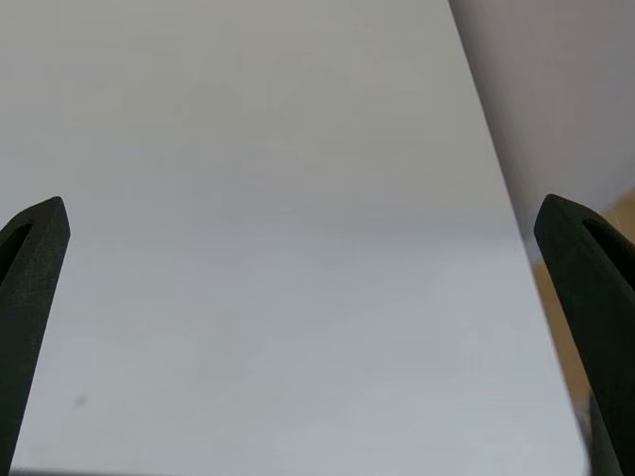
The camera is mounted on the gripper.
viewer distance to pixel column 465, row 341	38.7cm
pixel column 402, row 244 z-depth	41.7cm
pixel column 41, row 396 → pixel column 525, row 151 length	39.0cm
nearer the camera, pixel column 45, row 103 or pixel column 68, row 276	Pixel column 68, row 276
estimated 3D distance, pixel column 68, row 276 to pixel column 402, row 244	21.6cm
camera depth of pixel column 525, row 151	49.4cm
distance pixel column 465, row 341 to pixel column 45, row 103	30.5cm
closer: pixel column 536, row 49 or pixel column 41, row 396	Pixel column 41, row 396
